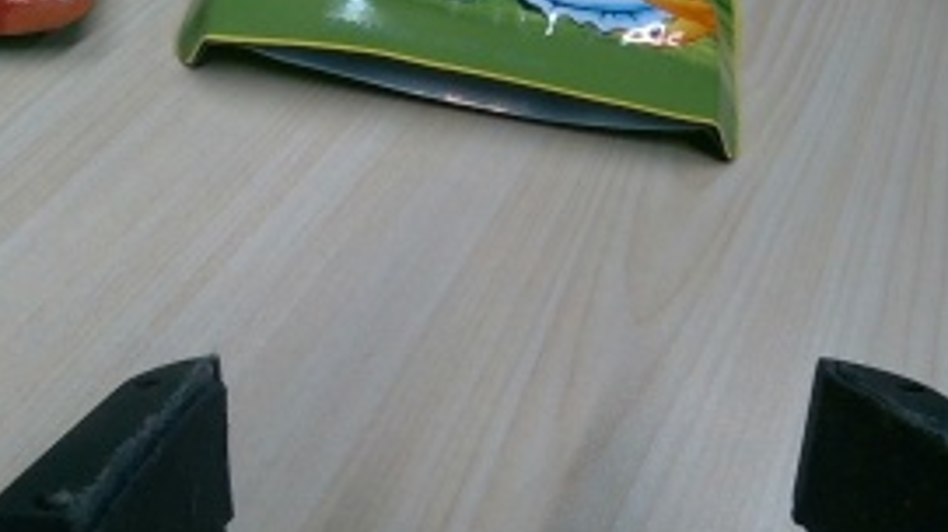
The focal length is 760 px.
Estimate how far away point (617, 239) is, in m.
0.169
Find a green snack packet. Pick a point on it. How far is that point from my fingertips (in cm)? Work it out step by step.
Where the fingertips would meet: at (516, 397), depth ≈ 11.2 cm
Green snack packet: at (564, 29), depth ≈ 17.9 cm
Forward = object depth − fingertip depth = 17.9 − 11.2 = 6.7 cm
Right of the fingertips ≈ 1.8 cm
Down from the fingertips ≈ -8.3 cm
Total distance = √(forward² + right² + down²) = √(6.7² + 1.8² + (-8.3)²) = 10.8 cm
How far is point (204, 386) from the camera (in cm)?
8.5
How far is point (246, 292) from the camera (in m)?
0.150
